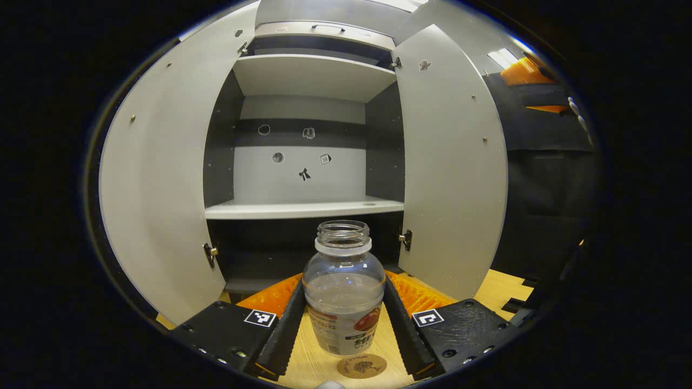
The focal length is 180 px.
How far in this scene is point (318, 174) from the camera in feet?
1.918

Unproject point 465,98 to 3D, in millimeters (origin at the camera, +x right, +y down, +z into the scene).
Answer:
(216, -202, 206)

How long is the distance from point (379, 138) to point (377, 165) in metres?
0.101

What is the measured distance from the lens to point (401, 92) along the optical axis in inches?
14.83

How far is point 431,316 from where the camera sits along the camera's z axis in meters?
0.065

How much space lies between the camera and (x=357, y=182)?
0.646 metres

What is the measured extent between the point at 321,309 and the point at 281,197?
1.640 ft

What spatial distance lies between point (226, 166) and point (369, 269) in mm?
491

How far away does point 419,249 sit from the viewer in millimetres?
352

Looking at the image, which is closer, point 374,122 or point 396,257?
point 396,257

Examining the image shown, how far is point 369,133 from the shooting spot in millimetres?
591

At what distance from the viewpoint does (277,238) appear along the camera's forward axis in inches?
21.31

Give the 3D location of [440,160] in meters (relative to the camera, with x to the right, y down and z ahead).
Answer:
(0.184, -0.080, 0.297)

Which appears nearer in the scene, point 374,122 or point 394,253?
point 394,253

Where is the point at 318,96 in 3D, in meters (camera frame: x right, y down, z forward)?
(-0.106, -0.421, 0.542)

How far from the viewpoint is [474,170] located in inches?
8.86

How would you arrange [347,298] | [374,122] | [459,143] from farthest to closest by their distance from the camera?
[374,122] → [459,143] → [347,298]

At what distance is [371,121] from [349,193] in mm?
313

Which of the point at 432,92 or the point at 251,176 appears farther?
the point at 251,176

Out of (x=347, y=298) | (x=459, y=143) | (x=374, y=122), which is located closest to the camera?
(x=347, y=298)

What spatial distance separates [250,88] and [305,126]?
0.856ft

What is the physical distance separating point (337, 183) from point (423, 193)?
0.337 metres

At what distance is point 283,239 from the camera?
1.797 feet
